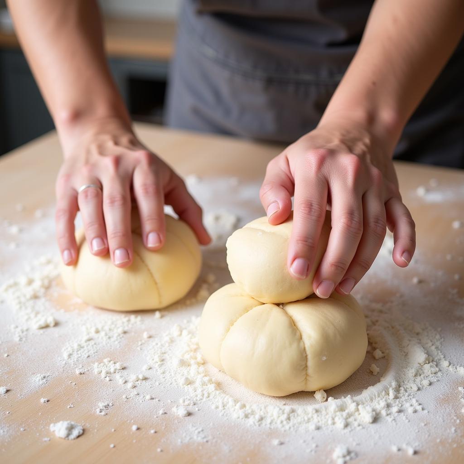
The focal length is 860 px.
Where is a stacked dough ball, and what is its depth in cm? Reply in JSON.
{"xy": [279, 319], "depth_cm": 65.5}
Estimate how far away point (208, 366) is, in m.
0.687
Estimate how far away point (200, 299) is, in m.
0.776
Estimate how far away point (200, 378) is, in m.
0.668
